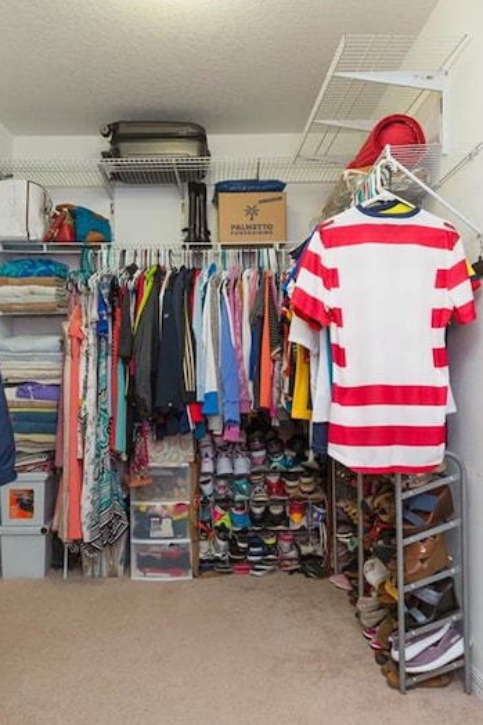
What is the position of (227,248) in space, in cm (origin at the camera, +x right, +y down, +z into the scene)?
(-9, -62, 293)

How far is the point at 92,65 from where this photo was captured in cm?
242

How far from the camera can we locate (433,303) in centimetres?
172

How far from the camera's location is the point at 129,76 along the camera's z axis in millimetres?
2532

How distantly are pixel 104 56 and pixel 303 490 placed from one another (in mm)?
2302

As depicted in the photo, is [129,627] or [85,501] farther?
[85,501]

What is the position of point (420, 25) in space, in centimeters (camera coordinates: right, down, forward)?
(71, -135, 224)

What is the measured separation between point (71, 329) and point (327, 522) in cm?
168

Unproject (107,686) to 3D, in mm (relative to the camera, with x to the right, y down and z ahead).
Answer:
(-450, 1078, 1724)

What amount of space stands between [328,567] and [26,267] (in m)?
2.24

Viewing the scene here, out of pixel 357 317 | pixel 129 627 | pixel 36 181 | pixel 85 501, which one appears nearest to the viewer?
pixel 357 317

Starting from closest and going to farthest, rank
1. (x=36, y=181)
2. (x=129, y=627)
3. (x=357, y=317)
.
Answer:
(x=357, y=317) → (x=129, y=627) → (x=36, y=181)

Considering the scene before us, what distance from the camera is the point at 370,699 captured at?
5.57 feet

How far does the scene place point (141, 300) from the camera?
2.62 metres

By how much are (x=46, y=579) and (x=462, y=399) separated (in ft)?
7.12

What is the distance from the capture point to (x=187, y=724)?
5.08ft

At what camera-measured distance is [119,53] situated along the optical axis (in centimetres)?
234

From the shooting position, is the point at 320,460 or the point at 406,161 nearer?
the point at 406,161

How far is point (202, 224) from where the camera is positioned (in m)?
3.00

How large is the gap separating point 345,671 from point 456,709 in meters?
0.36

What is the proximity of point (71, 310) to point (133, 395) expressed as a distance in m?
0.56

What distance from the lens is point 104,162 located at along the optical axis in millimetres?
2793
